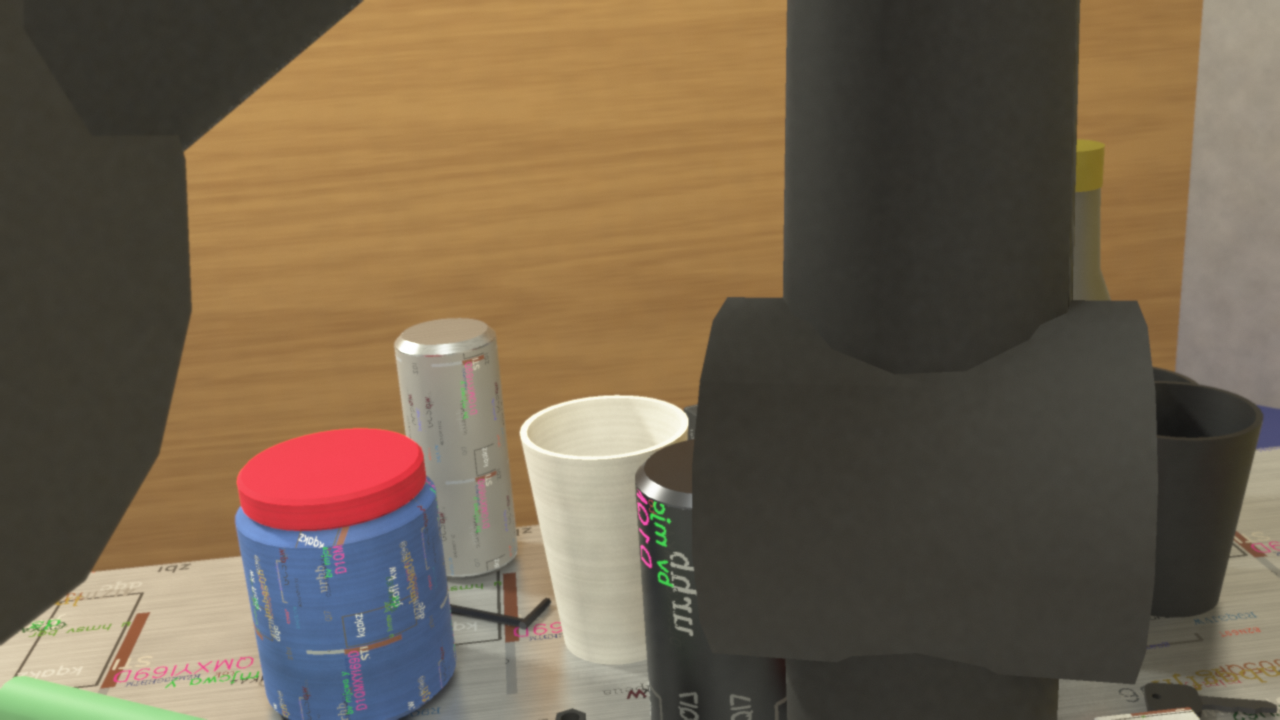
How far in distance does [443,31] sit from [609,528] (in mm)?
517

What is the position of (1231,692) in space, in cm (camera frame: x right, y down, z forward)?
(25.7, 14.4, 57.2)

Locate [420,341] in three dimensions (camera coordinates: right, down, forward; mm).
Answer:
(-113, -9, 675)

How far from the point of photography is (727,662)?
20.76 inches

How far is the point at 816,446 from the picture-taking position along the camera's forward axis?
289 millimetres

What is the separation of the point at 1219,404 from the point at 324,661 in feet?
1.444

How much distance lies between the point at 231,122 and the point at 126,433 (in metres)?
0.869

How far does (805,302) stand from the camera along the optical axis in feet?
1.016

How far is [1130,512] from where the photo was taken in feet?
0.893

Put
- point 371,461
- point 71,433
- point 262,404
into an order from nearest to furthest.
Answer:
point 71,433
point 371,461
point 262,404

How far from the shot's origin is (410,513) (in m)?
0.570

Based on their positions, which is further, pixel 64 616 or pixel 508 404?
pixel 508 404

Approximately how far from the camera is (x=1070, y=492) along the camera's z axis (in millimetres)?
275

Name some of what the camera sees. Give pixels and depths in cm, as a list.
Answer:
- cup [596, 514]: 58.8 cm
- can [461, 438]: 68.2 cm

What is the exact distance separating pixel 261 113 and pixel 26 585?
0.883 metres

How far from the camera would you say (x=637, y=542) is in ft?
1.958

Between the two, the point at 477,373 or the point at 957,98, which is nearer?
the point at 957,98

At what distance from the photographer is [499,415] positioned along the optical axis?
2.285ft
